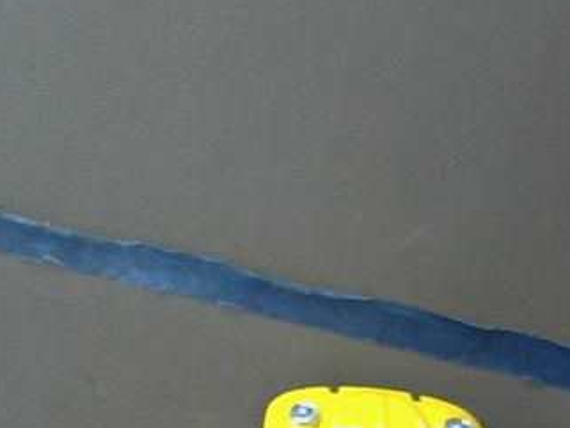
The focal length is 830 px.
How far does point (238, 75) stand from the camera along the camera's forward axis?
0.602 ft

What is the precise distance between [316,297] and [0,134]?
0.08 metres

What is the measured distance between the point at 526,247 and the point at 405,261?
27mm

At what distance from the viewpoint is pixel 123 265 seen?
0.594 ft

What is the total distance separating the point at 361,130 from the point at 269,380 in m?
0.06

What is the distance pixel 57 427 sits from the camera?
0.588ft

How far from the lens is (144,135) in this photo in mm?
182

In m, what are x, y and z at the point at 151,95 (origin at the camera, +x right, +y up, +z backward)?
(-0.029, 0.026, -0.183)

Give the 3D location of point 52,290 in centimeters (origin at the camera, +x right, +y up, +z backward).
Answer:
(-5.1, -1.7, -18.0)

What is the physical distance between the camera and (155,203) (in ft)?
0.60

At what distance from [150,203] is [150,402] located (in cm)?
4.3

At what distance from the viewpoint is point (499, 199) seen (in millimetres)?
185

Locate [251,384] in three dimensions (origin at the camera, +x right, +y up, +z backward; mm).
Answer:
(-7, -37, -181)

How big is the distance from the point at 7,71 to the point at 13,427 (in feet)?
0.26

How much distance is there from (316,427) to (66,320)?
0.06 m

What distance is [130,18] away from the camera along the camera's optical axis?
0.601 ft

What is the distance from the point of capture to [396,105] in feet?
0.61

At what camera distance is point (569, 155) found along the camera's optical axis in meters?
0.19
